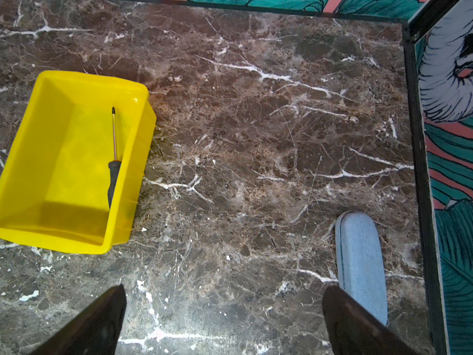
Q1. Need the left-right offset of the bin at [58, 160] wrt the fingertips.
A1. My estimate is 28.7 centimeters left.

Q2. How far in the gripper's pointing direction does the blue-grey case lie beyond the fingertips?
A2. 14.6 centimeters ahead.

